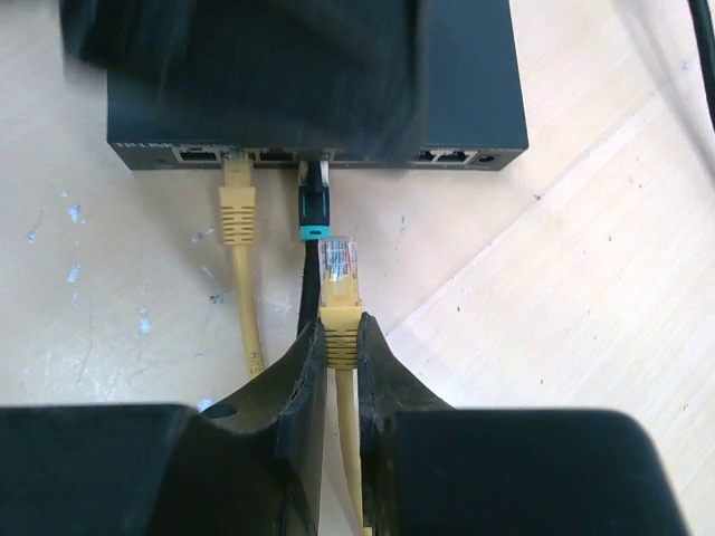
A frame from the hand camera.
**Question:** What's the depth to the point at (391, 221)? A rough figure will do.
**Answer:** About 0.19 metres.

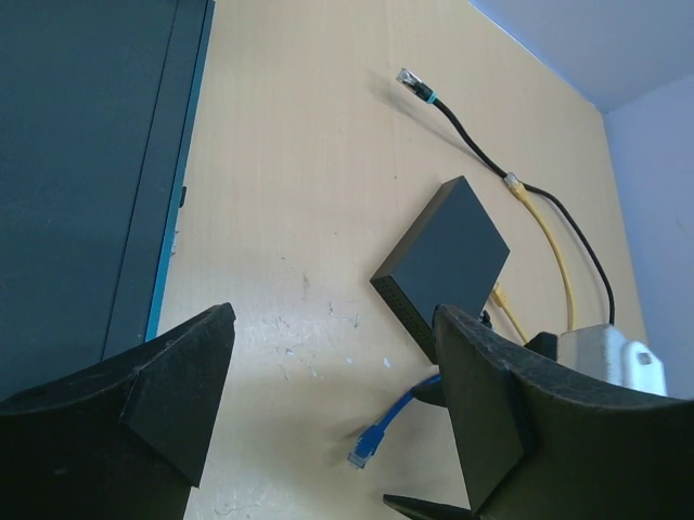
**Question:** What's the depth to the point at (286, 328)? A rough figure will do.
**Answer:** About 0.29 metres.

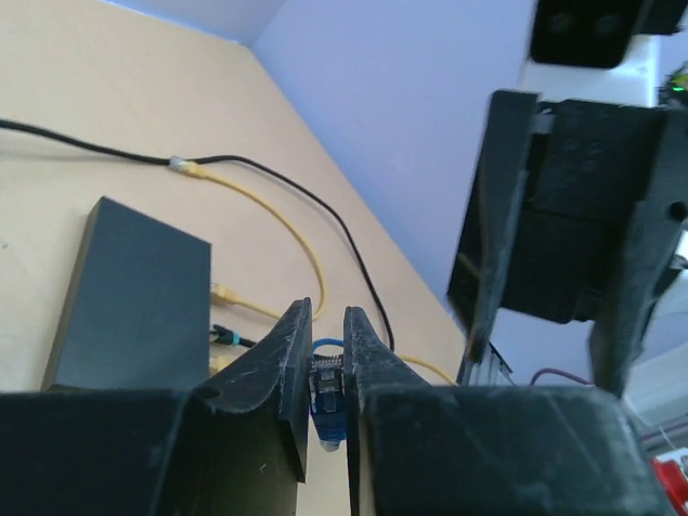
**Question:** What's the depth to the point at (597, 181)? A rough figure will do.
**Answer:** About 0.18 metres.

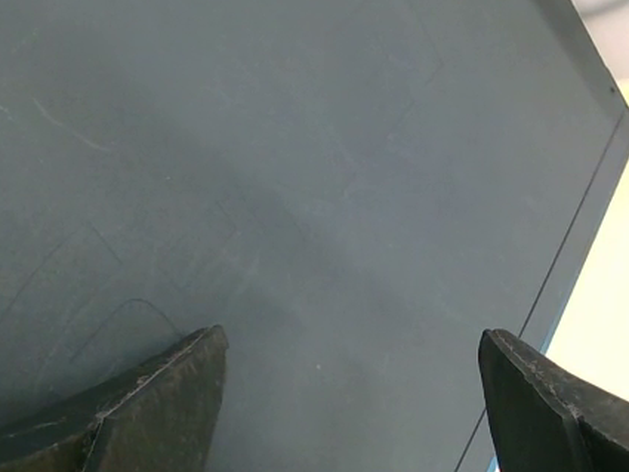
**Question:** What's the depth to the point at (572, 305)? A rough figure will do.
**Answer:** About 0.33 metres.

